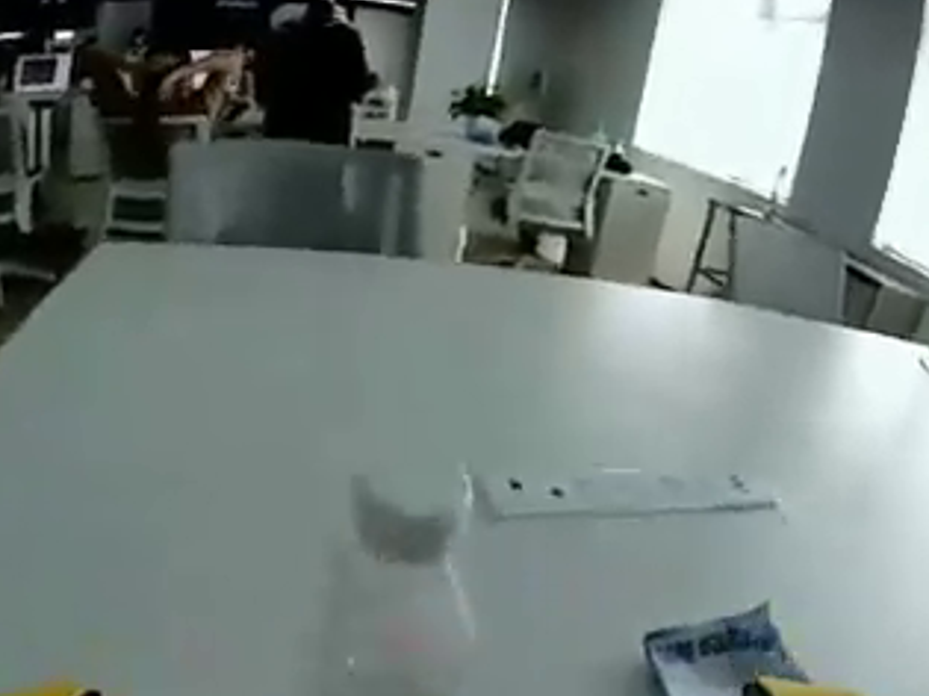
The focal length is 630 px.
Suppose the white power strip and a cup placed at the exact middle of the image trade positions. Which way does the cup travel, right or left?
right

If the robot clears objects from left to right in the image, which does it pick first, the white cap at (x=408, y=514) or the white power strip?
the white cap

